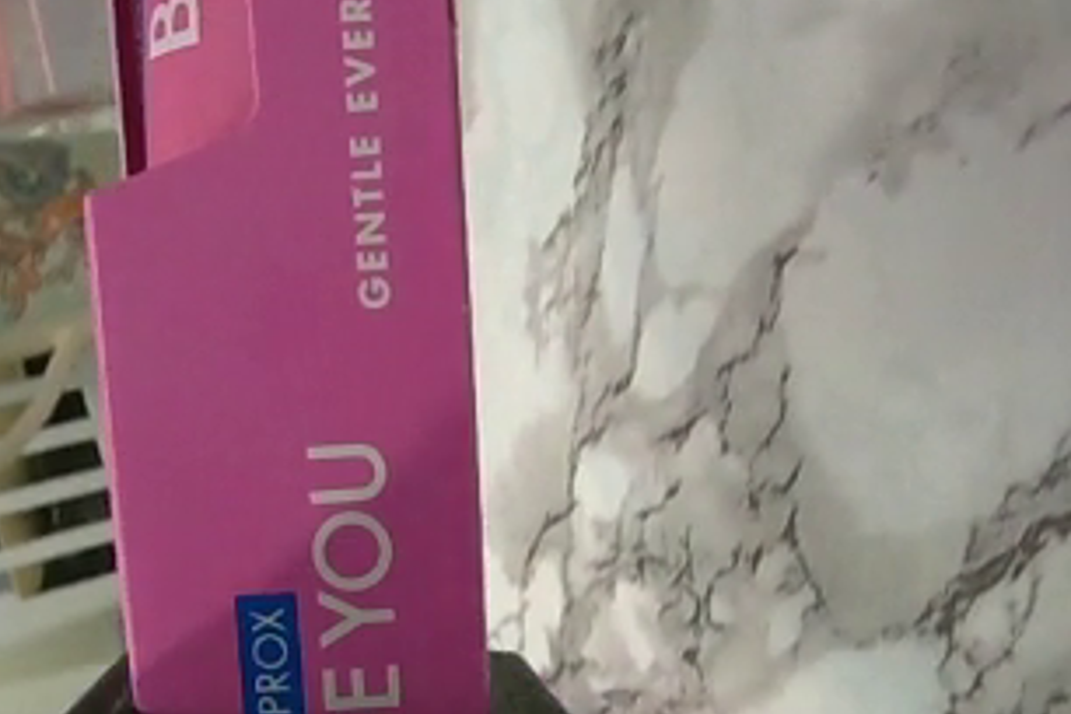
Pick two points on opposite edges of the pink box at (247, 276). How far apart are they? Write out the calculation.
Real span: about 3.1 cm
Edges: (91, 285), (462, 265)
Apparent span = sqrt((462 - 91)^2 + (285 - 265)^2) = 372 px
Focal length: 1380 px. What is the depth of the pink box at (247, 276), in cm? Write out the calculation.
Depth = focal length * real span / apparent span = 1380 * 3.1 / 372 = 11.5 cm
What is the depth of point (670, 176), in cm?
20.1
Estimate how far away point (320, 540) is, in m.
0.12
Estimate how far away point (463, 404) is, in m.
0.12
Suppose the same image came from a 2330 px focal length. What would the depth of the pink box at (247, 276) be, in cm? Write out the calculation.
Depth = focal length * real span / apparent span = 2330 * 3.1 / 372 = 19.4 cm
